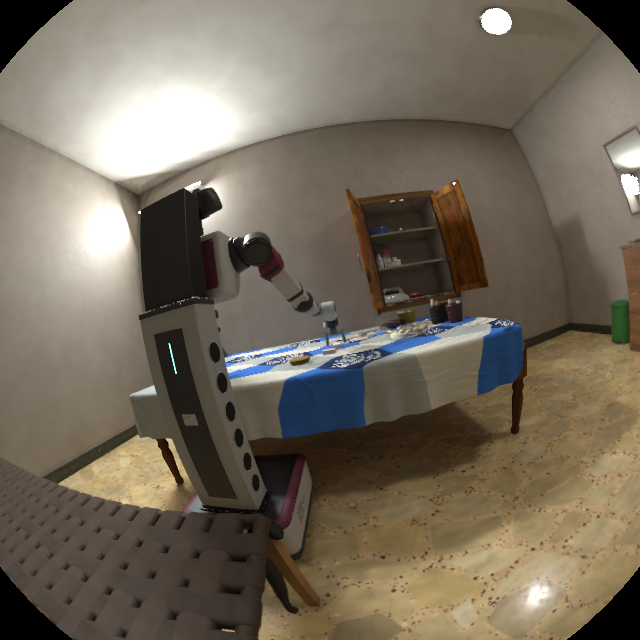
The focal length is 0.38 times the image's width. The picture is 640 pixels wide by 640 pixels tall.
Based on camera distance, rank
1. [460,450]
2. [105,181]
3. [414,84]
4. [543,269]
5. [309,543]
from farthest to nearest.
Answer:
[543,269], [105,181], [414,84], [460,450], [309,543]

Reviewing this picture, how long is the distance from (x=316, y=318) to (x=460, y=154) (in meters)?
2.35

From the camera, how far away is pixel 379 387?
79.4 centimetres

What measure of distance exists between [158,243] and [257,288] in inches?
61.39

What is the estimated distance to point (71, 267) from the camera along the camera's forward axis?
1.26 meters

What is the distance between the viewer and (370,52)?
102.5 centimetres

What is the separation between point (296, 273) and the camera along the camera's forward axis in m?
2.07

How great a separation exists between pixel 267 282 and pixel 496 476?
2.09m

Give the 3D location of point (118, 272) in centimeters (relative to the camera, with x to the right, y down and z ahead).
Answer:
(-207.0, -48.8, 186.9)

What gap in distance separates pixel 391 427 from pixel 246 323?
1477 millimetres

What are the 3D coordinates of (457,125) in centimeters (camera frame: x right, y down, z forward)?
(159.5, -225.7, 186.2)

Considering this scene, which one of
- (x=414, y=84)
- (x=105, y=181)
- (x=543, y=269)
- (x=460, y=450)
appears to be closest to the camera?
(x=460, y=450)

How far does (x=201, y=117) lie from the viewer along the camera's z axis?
1.44 meters

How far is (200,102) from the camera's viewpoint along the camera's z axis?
126.2 centimetres

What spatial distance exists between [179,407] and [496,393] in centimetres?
180.4

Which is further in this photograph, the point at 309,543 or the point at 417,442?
the point at 417,442

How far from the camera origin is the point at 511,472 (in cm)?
63.1

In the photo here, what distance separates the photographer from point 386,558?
1.557 feet

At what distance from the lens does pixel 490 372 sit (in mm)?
755

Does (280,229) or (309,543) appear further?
(280,229)

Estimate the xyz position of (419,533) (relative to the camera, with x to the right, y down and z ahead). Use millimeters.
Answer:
(332, 711, 541)

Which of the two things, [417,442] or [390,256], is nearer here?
[417,442]

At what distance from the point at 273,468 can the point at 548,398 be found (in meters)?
1.59
